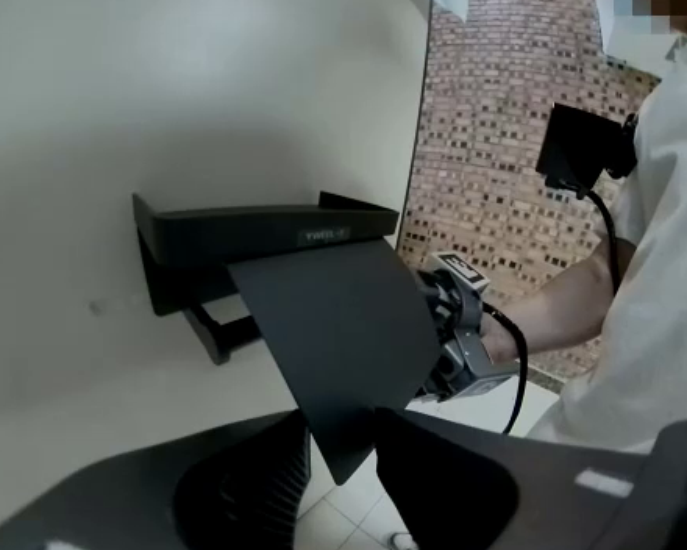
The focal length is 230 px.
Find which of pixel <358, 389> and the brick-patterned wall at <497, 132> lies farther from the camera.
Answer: brick-patterned wall at <497, 132>
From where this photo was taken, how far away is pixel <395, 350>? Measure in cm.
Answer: 12.2
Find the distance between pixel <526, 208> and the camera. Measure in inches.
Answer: 54.9
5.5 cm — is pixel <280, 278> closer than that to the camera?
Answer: No.
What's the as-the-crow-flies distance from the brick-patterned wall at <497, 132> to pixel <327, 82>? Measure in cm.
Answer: 183.5
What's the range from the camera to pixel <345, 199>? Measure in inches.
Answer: 8.9
